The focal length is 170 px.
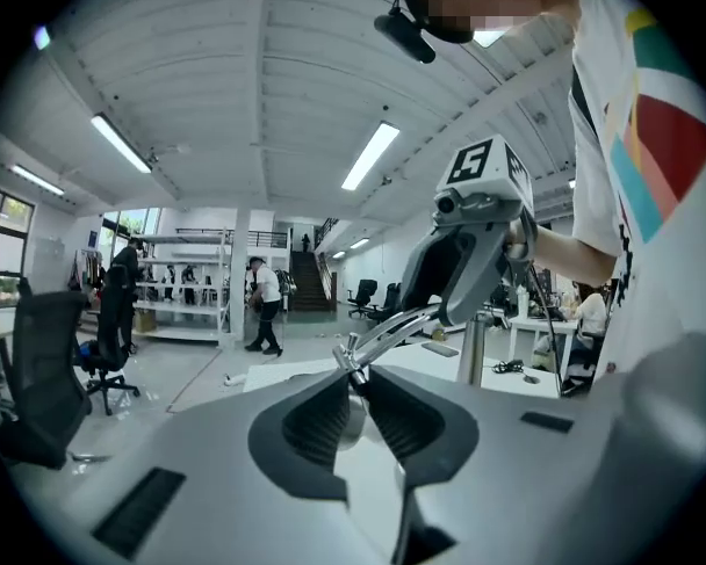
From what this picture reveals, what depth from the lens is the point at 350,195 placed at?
10.531 ft

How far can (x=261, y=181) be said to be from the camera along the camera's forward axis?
2305 mm

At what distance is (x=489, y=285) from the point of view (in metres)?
0.103

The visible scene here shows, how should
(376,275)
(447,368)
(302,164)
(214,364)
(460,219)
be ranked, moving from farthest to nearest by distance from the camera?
(376,275) → (302,164) → (214,364) → (447,368) → (460,219)

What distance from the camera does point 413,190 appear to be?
300.1 centimetres

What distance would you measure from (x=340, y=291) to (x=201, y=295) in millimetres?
3397

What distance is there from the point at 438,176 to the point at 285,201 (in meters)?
2.813

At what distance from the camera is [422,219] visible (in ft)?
12.107

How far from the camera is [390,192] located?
2759 mm

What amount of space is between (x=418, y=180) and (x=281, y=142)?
7.375ft

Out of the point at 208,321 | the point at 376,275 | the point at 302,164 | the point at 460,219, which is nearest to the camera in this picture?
the point at 460,219

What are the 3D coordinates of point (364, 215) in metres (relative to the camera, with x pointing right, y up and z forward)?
(0.229, 1.446, 3.603)

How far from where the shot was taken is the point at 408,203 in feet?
11.421

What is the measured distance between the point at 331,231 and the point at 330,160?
2.172 m

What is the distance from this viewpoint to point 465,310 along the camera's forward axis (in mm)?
100

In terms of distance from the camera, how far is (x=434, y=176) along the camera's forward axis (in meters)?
2.543

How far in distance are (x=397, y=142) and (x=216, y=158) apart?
2.523 m

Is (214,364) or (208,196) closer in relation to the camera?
(214,364)

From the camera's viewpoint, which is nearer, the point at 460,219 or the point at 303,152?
the point at 460,219

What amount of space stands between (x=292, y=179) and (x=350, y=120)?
1416mm

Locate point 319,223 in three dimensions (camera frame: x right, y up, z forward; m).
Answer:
(-0.921, 1.636, 4.672)

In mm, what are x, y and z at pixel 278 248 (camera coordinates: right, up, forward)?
(-2038, 911, 4542)

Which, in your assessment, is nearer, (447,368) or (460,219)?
(460,219)
